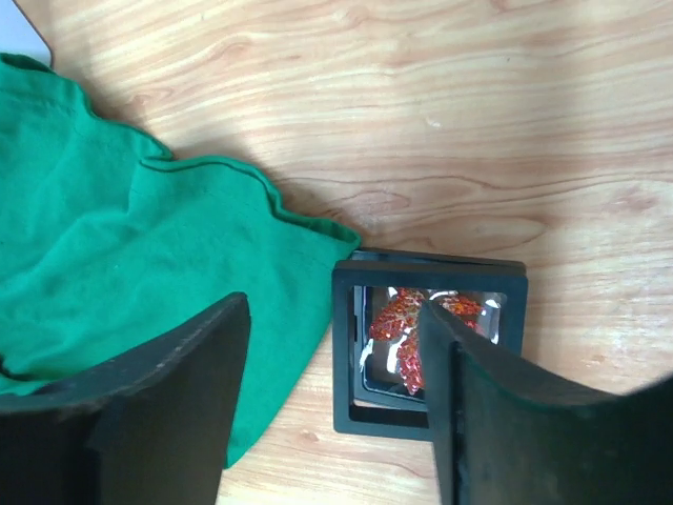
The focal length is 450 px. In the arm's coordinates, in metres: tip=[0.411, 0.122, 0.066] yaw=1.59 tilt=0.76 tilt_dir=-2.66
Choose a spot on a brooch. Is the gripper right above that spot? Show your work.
Brooch: pixel (395, 317)
Going straight down, the gripper lands at: (360, 284)
Gap right in the picture ≈ 0.011 m
Gap up in the picture ≈ -0.016 m
Picture right, in the arm's axes = (cos(yaw), sin(yaw)) = (cos(1.59), sin(1.59)) = (-0.019, 1.000)
Picture up, in the arm's axes = (-sin(yaw), cos(yaw)) = (-1.000, -0.019)
Move = gap right × picture right + gap up × picture up = 0.011 × (-0.019, 1.000) + (-0.016) × (-1.000, -0.019) = (0.016, 0.011) m
Goal = tip + move = (0.411, 0.122) + (0.016, 0.011) = (0.427, 0.133) m
Length of the move = √(0.016² + 0.011²) = 0.019 m
Lined up (within 0.02 m)? 0.019 < 0.02, so yes
